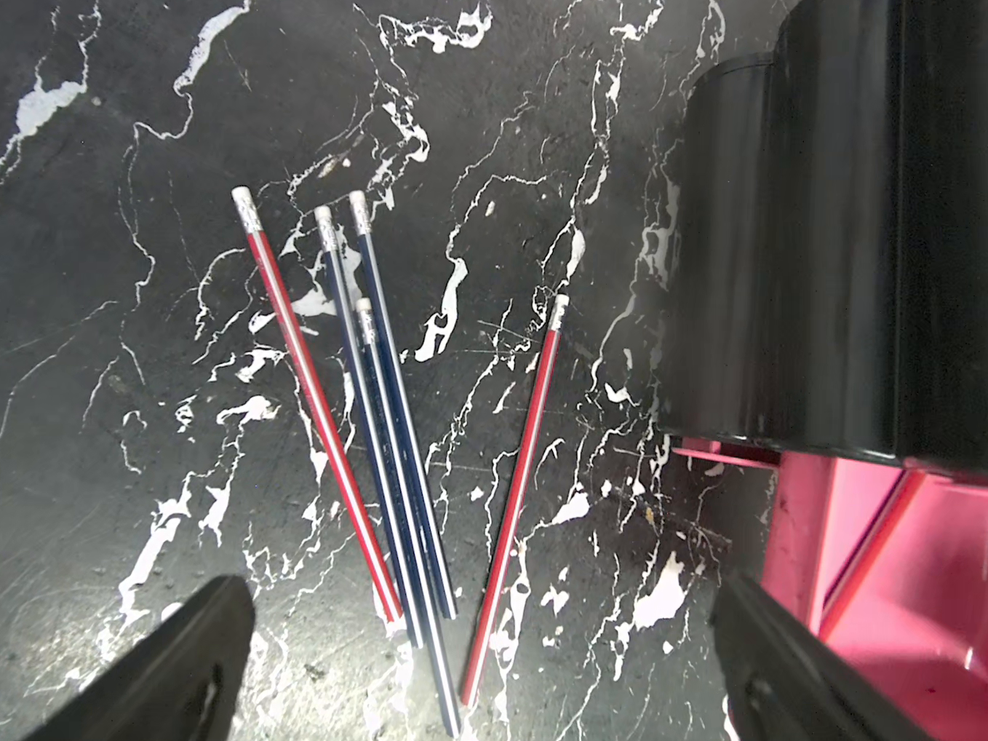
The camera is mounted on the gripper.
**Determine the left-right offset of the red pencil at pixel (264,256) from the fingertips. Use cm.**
9.3 cm to the left

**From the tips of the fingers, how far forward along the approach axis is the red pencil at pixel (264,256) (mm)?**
around 135 mm

